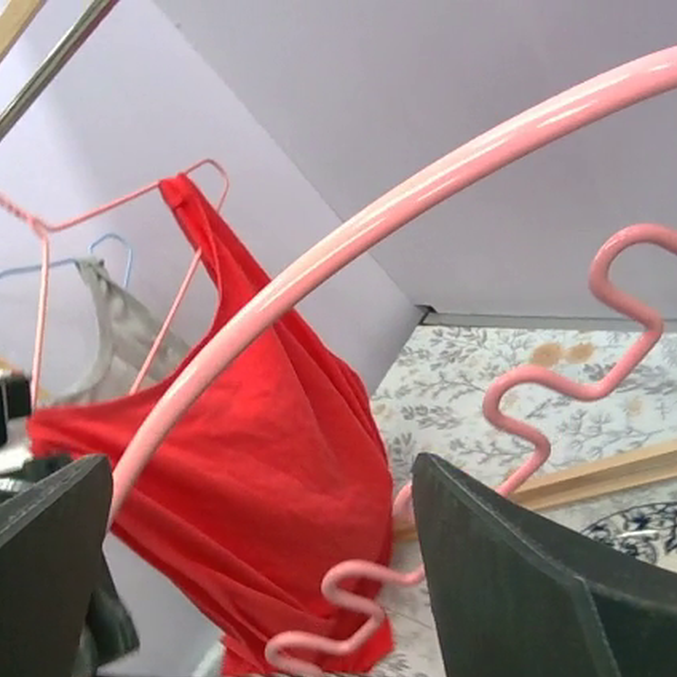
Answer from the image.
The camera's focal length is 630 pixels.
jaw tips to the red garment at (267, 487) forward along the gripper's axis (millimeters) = 192
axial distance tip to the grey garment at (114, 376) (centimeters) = 30
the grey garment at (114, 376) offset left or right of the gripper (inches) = left 5
